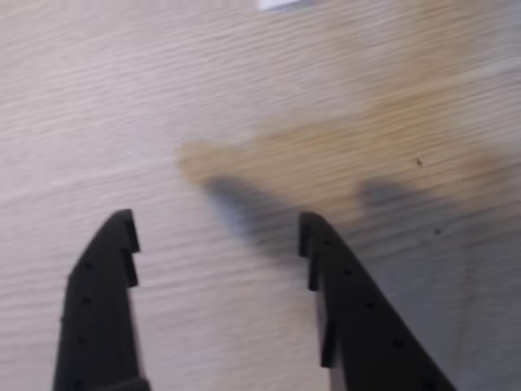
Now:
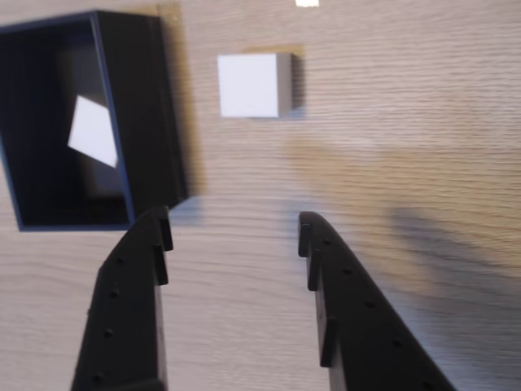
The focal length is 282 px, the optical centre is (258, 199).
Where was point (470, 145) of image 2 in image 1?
[150, 171]
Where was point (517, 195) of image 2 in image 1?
[201, 211]
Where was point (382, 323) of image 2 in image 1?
on the gripper
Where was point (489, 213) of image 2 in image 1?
[183, 231]
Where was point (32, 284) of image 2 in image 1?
out of view
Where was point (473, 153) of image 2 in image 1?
[155, 179]
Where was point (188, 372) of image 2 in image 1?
out of view
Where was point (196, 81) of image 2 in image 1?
out of view
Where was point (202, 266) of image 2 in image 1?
out of view
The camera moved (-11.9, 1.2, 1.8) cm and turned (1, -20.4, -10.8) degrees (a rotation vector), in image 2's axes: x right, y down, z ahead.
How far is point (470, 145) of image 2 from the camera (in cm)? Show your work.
In image 1: (150, 171)
Lens distortion: small
With the camera's turn undone = (150, 171) rotated by (-1, 20.4, 10.8) degrees = (261, 168)
Parallax in x = 261 - 470 = -209 px
Pixels from centre = 261 - 258 = 3 px
Depth = (focal length · move right - pixels from centre · move ahead) / parallax = (282 · (-11.9) - 3 · 1.8) / (-209) = (-3355.8 - 5.4) / (-209) = -3361.2 / (-209) = 16.1 cm
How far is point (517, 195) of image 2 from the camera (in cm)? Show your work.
In image 1: (201, 211)
Lens distortion: small
With the camera's turn undone = (201, 211) rotated by (-1, 20.4, 10.8) degrees = (300, 215)
Parallax in x = 300 - 517 = -217 px
Pixels from centre = 300 - 258 = 42 px
Depth = (focal length · move right - pixels from centre · move ahead) / parallax = (282 · (-11.9) - 42 · 1.8) / (-217) = (-3355.8 - 75.6) / (-217) = -3431.4 / (-217) = 15.8 cm
